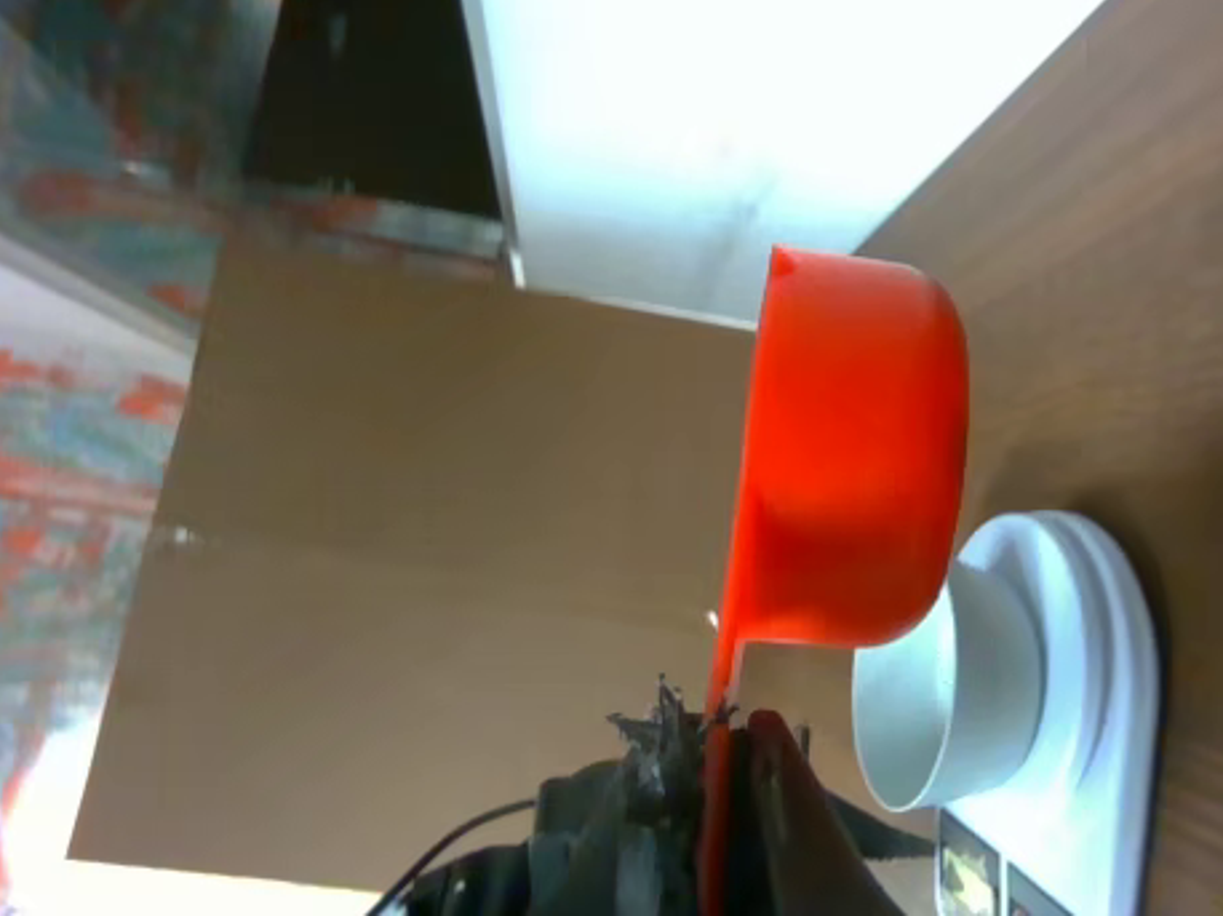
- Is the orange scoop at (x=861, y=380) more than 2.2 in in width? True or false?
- false
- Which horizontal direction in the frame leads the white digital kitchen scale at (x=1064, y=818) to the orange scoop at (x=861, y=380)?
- left
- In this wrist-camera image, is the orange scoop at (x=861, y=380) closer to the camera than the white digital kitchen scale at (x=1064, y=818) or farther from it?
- closer
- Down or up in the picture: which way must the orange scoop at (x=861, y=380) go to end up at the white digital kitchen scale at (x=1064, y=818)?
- down
